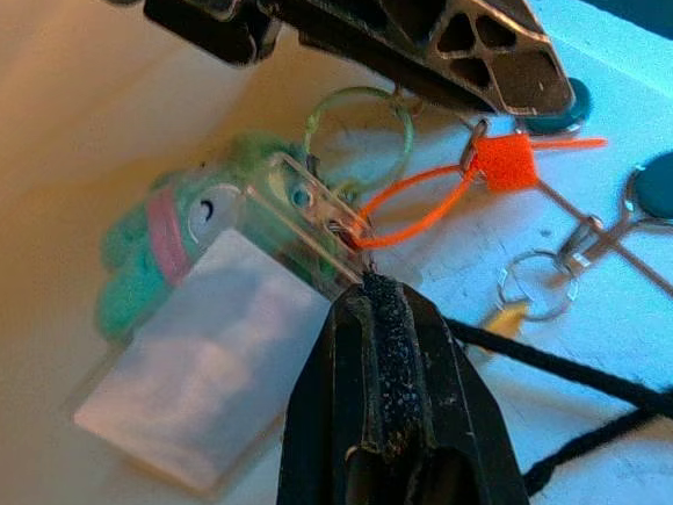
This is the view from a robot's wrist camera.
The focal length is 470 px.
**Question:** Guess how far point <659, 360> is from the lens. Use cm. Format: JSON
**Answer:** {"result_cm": 9.7}

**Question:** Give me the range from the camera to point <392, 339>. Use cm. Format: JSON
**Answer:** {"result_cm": 8.0}

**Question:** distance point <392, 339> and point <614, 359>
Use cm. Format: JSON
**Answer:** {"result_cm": 5.4}

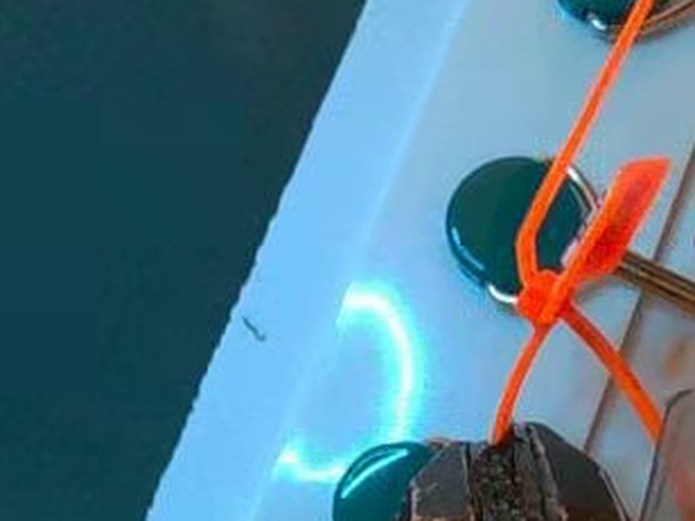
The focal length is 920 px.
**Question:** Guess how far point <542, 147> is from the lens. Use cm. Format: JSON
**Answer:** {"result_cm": 11.9}

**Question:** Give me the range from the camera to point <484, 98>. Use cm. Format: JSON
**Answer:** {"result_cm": 12.3}

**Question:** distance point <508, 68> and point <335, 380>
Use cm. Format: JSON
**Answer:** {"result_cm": 4.7}

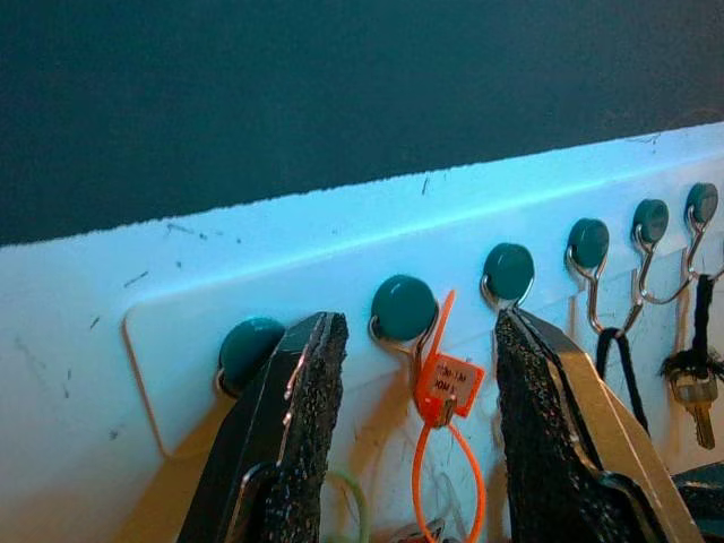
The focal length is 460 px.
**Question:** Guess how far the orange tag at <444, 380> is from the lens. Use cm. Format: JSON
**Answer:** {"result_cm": 10.5}

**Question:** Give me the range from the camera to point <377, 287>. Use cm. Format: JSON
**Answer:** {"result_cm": 10.4}

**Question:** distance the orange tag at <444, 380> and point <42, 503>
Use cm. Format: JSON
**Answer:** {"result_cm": 7.8}

